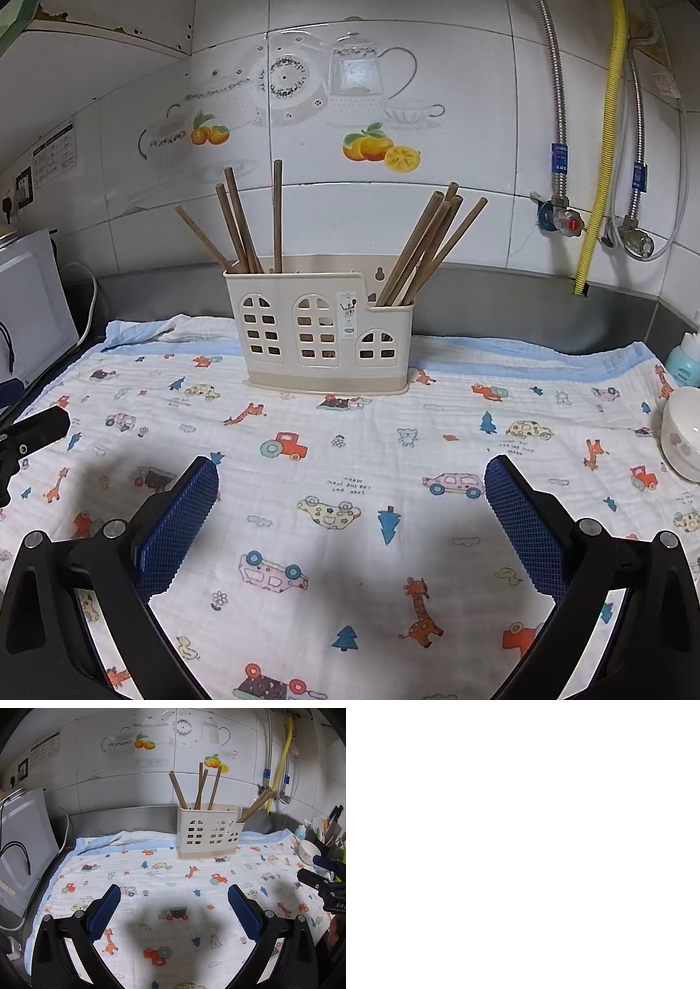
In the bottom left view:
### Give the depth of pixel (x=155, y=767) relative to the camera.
The camera sees pixel (x=155, y=767) at a depth of 13.9 inches.

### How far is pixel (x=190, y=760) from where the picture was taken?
Pixel (x=190, y=760) is at a depth of 14.1 inches.

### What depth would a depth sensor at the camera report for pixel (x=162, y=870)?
The range from the camera to pixel (x=162, y=870) is 12.7 inches.

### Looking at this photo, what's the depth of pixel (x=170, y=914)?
The estimated depth of pixel (x=170, y=914) from the camera is 8.9 inches.

